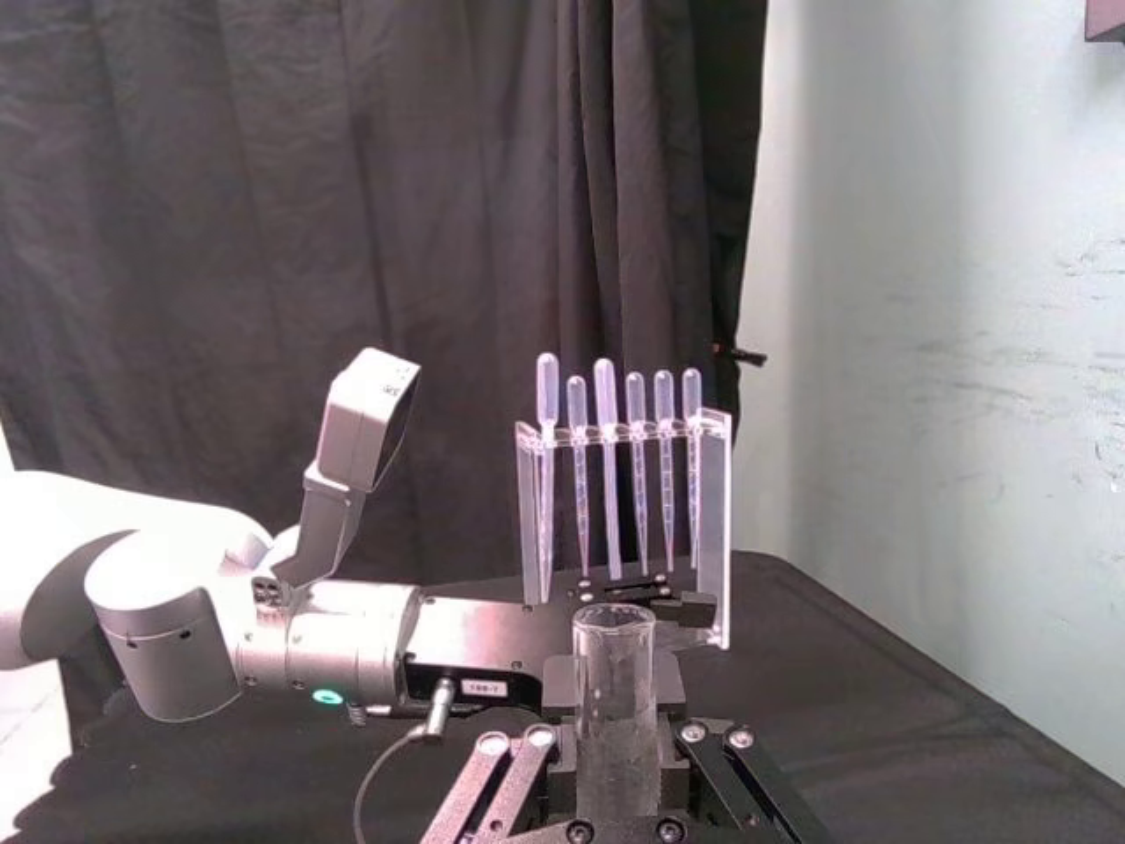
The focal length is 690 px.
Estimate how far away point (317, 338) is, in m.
1.164
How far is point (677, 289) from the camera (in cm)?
86.3
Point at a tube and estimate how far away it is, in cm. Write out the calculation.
Pixel: (616, 705)
Endpoints: (576, 724), (657, 723)
Span in pixels = √((657 − 576)² + (724 − 723)²) = 81 px
True span ≈ 1.7 cm
Depth = focal length × true span ÷ span in pixels = 690 × 1.7 ÷ 81 = 14.5 cm
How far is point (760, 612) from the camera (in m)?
0.631
